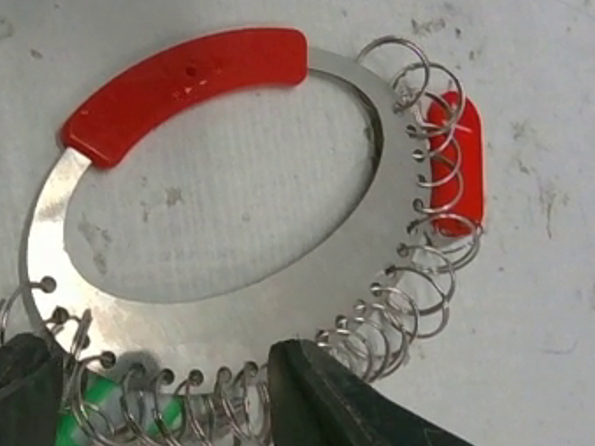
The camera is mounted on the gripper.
Between the spot at (83, 283) and the spot at (465, 313), which is at greater depth?
=> spot at (465, 313)
Of the spot at (469, 201) and the spot at (99, 65), which has the smaller depth?
=> spot at (99, 65)
How far is it from the spot at (465, 313) over to the spot at (83, 283)? Measure in cm. A rough figure will do.
=> 13
Measure the straight-line distance from the spot at (469, 201) to the spot at (343, 243). Measure in cm. A rough figure will do.
=> 5
Looking at this photo, what's the depth of the spot at (383, 102)? Measure in cm. A rough figure will do.
=> 25
